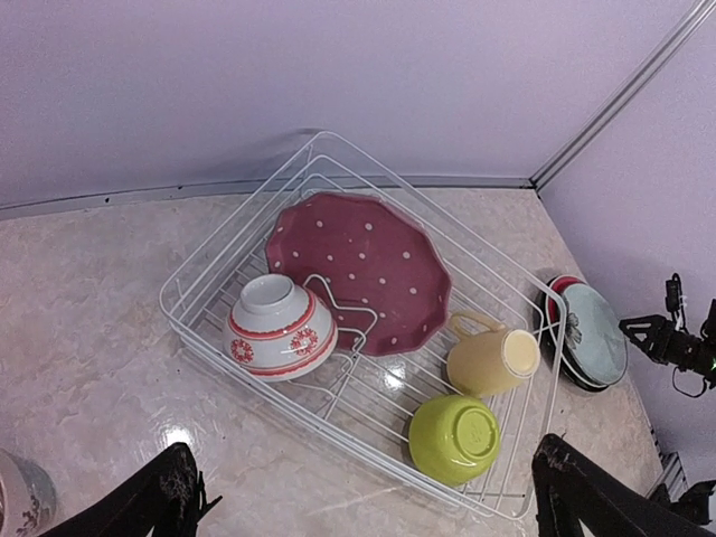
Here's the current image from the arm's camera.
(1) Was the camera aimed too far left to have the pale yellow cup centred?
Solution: yes
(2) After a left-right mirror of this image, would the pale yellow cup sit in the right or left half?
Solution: left
